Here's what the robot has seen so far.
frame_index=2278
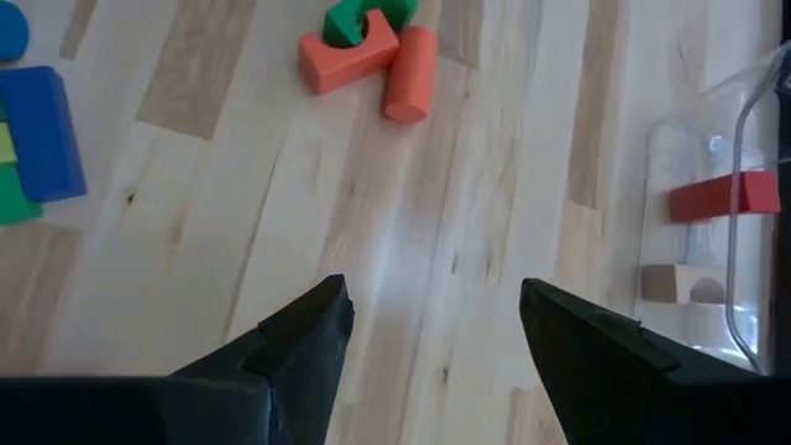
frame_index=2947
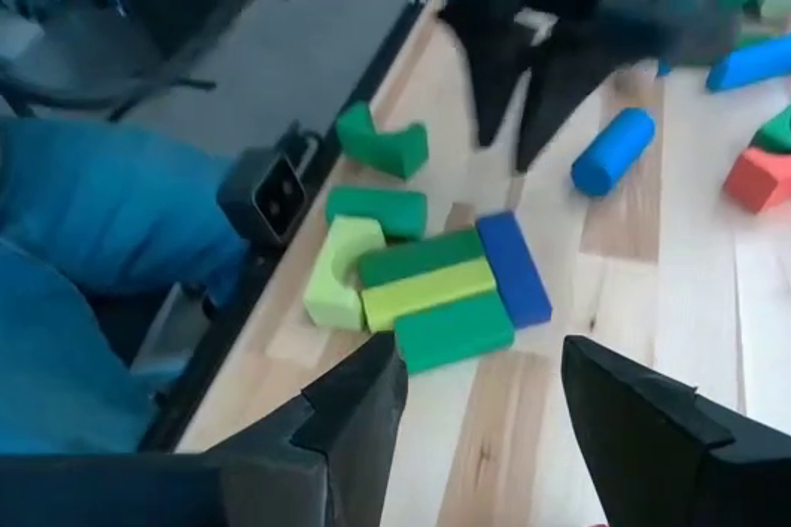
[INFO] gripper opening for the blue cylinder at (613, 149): 0.03 metres
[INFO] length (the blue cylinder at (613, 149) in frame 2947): 0.07 metres
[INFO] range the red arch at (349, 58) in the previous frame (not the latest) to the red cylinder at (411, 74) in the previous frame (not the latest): 0.04 metres
